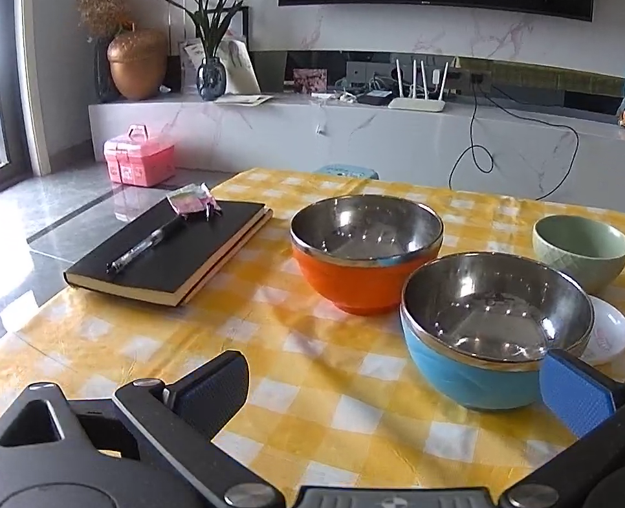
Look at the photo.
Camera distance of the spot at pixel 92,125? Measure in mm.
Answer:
about 2251 millimeters
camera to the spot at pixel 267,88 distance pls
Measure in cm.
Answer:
about 208.0 centimeters
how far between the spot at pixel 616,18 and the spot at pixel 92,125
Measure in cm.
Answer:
about 241.3 centimeters
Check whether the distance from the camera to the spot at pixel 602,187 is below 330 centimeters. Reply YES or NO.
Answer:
YES
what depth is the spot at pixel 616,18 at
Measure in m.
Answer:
about 1.349 meters
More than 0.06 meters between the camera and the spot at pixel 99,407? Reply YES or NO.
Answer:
YES
